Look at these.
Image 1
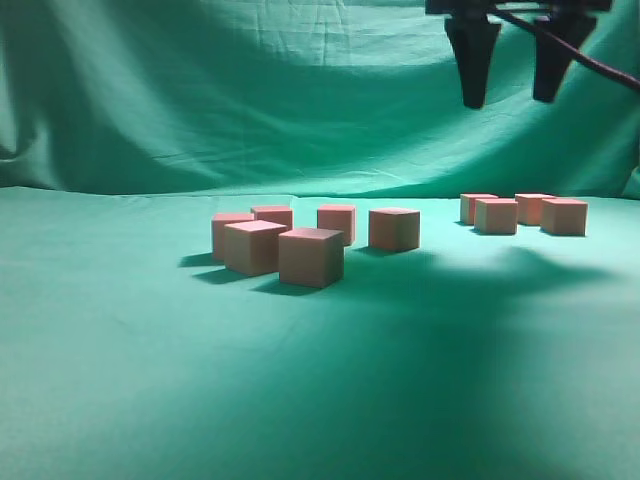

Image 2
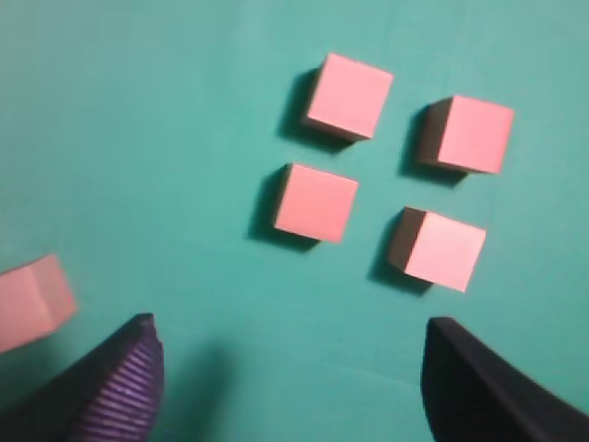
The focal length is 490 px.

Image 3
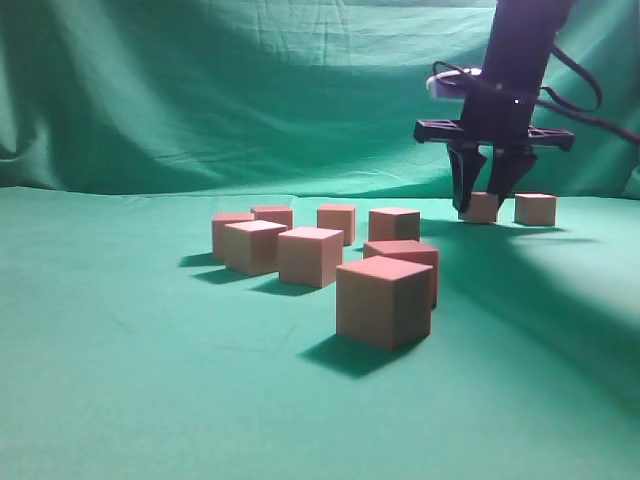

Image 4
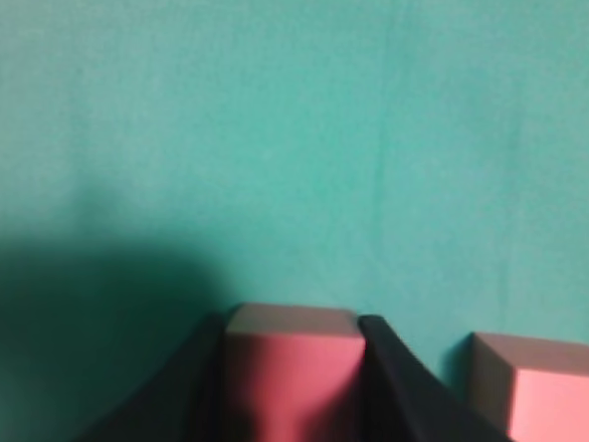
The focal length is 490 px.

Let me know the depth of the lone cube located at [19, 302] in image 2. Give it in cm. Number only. 20.6
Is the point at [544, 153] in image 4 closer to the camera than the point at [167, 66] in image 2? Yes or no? yes
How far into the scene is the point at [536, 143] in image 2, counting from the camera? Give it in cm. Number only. 25.5
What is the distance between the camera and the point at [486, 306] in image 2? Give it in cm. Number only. 25.8
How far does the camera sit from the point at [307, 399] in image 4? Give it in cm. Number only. 10.2
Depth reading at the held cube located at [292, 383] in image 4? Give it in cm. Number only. 10.2
